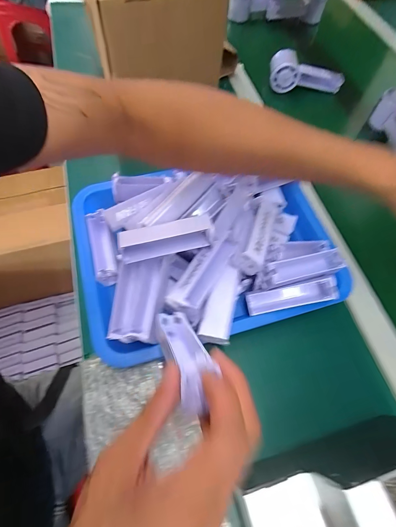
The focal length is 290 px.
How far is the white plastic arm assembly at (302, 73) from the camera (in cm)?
59.7
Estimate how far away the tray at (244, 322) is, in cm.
36.9
